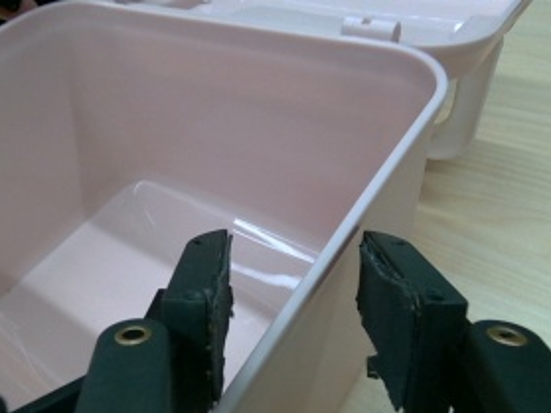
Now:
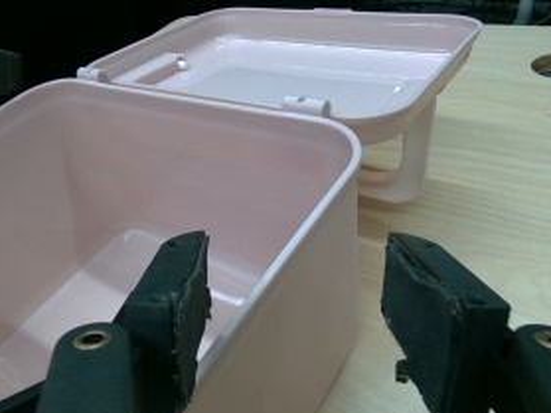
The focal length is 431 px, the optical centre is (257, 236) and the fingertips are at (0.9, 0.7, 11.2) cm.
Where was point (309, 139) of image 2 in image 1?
[379, 71]
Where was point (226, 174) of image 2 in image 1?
[264, 117]
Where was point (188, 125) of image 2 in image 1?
[223, 55]
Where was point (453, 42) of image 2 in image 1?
out of view
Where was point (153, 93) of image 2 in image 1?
[182, 16]
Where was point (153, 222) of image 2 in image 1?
[166, 173]
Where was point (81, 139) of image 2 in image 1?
[92, 72]
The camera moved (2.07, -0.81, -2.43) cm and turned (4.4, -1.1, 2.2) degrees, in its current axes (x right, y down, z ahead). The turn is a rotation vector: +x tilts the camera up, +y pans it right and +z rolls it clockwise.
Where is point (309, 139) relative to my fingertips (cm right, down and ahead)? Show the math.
Same point in image 1: (379, 71)
Lens distortion: small
Without the rotation = (379, 71) rotated by (-4.4, 1.1, -2.2) degrees = (379, 103)
Parallax in x = 379 − 309 = 70 px
Pixels from centre = 379 − 257 = 122 px
Depth = (focal length × move right − pixels from centre × move ahead) ÷ parallax = (431 × 2.07 − 122 × (-2.43)) ÷ 70 = (892.17 − (-296.46)) ÷ 70 = 1188.63 ÷ 70 = 17.0 cm
Right of the camera = (x − centre x) × depth ÷ focal length = (309 − 257) × 17.0 ÷ 431 = 2.1 cm
Down from the camera = (y − centre y) × depth ÷ focal length = (139 − 236) × 17.0 ÷ 431 = -3.8 cm
Offset = (right, down, depth) − fingertips = (2.1, -3.8, 17.0) − (0.9, 0.7, 11.2) = (1.2, -4.5, 5.8) cm
If I closed now, would that point be between the fingertips? no
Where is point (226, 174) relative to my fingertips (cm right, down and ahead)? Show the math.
Same point in image 1: (264, 117)
Lens distortion: small
Without the rotation = (264, 117) rotated by (-4.4, 1.1, -2.2) degrees = (268, 152)
Parallax in x = 268 − 226 = 42 px
Pixels from centre = 268 − 257 = 11 px
Depth = (focal length × move right − pixels from centre × move ahead) ÷ parallax = (431 × 2.07 − 11 × (-2.43)) ÷ 42 = (892.17 − (-26.73)) ÷ 42 = 918.9 ÷ 42 = 21.9 cm
Right of the camera = (x − centre x) × depth ÷ focal length = (226 − 257) × 21.9 ÷ 431 = -1.6 cm
Down from the camera = (y − centre y) × depth ÷ focal length = (174 − 236) × 21.9 ÷ 431 = -3.2 cm
Offset = (right, down, depth) − fingertips = (-1.6, -3.2, 21.9) − (0.9, 0.7, 11.2) = (-2.5, -3.9, 10.7) cm
If I closed now, would that point be between the fingertips? no
